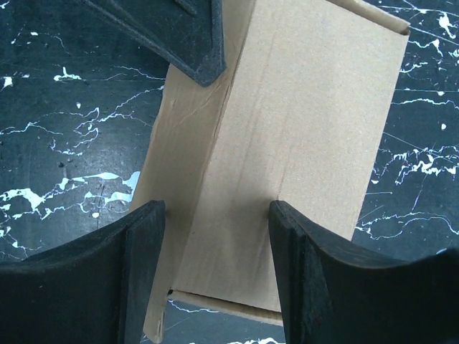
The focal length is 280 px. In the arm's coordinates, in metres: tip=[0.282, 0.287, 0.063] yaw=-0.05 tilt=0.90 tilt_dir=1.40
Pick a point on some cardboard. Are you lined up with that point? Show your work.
Cardboard: pixel (287, 127)
Spot straight below the gripper: (214, 206)
Error right in the picture ≈ 0.038 m
Error up in the picture ≈ 0.042 m
Picture right, in the arm's axes = (cos(yaw), sin(yaw)) = (cos(-0.05), sin(-0.05)) = (0.999, -0.050)
Picture up, in the arm's axes = (-sin(yaw), cos(yaw)) = (0.050, 0.999)
Move = error right · picture right + error up · picture up = 0.038 · (0.999, -0.050) + 0.042 · (0.050, 0.999) = (0.040, 0.040) m
Target = tip + move = (0.282, 0.287) + (0.040, 0.040) = (0.322, 0.327) m
Distance to move = √(0.040² + 0.040²) = 0.057 m
Lined up (within 0.02 m)? 0.057 ≥ 0.02, so no
